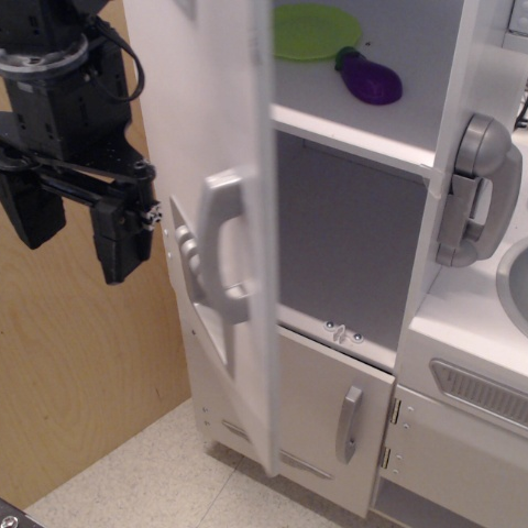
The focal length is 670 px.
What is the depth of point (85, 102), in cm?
28.7
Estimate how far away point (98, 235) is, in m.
0.304
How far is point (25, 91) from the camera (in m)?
0.275
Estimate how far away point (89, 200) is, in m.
0.308
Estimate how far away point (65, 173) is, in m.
0.315
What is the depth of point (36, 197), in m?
0.338
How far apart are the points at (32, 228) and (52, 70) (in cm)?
10.7
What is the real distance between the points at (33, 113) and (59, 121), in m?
0.013
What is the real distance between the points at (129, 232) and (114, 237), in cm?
0.8
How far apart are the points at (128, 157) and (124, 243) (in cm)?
3.9
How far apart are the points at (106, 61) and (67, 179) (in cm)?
5.8
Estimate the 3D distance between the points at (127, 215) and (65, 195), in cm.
3.9
